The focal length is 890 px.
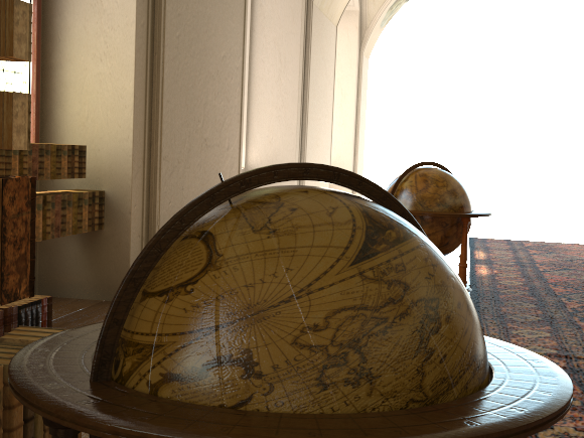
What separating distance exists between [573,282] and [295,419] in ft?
32.6

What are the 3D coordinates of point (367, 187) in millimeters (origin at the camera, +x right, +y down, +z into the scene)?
(183, -76, 2173)

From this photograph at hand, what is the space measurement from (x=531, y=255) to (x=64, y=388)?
508 inches

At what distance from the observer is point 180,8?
9130 mm

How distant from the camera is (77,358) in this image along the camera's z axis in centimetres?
201

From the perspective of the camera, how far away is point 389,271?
71.0 inches

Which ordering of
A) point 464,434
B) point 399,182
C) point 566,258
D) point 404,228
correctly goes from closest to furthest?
point 464,434 < point 404,228 < point 399,182 < point 566,258

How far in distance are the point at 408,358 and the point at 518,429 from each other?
0.81 feet

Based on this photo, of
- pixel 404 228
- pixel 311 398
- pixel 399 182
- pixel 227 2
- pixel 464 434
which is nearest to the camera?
pixel 464 434

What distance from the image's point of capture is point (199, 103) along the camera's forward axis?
9.93 meters

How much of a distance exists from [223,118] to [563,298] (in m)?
4.51

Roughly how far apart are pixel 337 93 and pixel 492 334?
16.9m

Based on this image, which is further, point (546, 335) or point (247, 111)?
point (247, 111)

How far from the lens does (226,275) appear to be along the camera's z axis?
177cm

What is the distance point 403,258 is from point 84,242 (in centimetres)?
695

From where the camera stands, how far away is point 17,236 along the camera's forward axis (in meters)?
4.26

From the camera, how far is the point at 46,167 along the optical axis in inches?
285

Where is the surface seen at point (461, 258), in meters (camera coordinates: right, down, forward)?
(1.58, 0.37, 8.22)

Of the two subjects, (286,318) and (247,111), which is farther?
(247,111)

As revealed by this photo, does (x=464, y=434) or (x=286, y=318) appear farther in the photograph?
(x=286, y=318)

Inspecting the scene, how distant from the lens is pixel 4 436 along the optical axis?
3.62 m

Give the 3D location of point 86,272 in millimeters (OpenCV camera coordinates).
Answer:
(-1920, 502, 8466)

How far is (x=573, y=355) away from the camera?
6.63m
